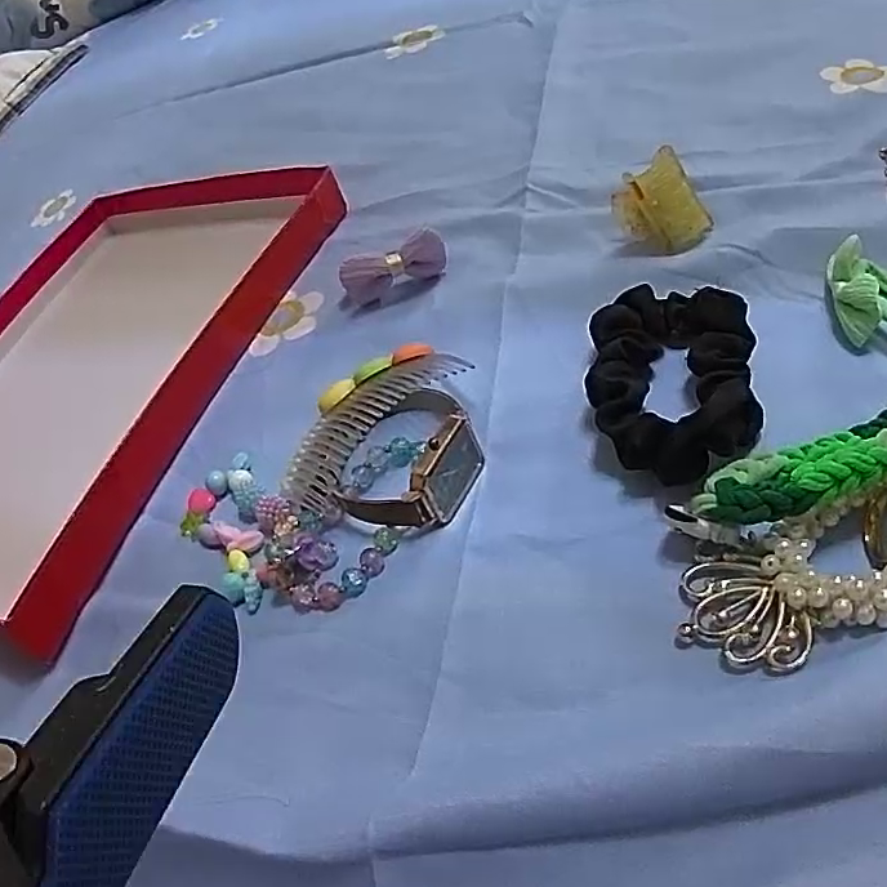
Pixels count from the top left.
Input: Relative to the black scrunchie near (705, 320), where is the red-rimmed tray near (45, 431) along the camera's left/right, up/down and forward/back axes?
A) left by 0.312 meters; down by 0.049 meters; forward by 0.064 meters
B) left by 0.312 meters; up by 0.049 meters; forward by 0.064 meters
C) right by 0.312 meters; down by 0.049 meters; forward by 0.064 meters
D) right by 0.312 meters; up by 0.049 meters; forward by 0.064 meters
Output: A)
Input: Quick one: the black scrunchie wider than 0.03 meters?
A) No
B) Yes
Output: B)
